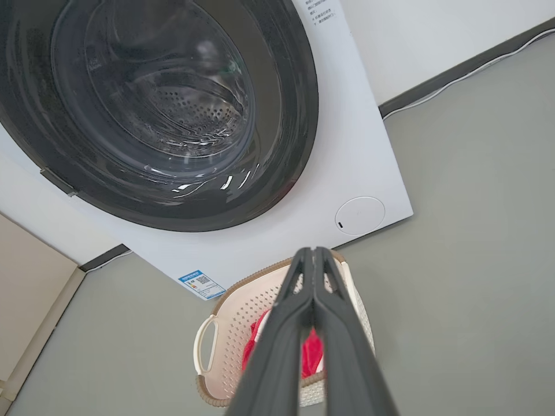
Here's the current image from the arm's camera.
The actual distance between the spot at (316, 209) and the spot at (185, 153) is close to 26.9 cm.
Measured in 3D, the distance from the spot at (197, 249) to the spot at (407, 350) is 46.6 cm.
Looking at the spot at (113, 264) and the spot at (494, 270), what sits nearer the lens is the spot at (494, 270).
From where the picture was taken, the spot at (407, 350) is about 43.3 cm away.
The range from the camera to the spot at (316, 209) is 57.9 cm.
Going straight from the spot at (243, 184) to the spot at (494, 270) covers 45.1 cm.
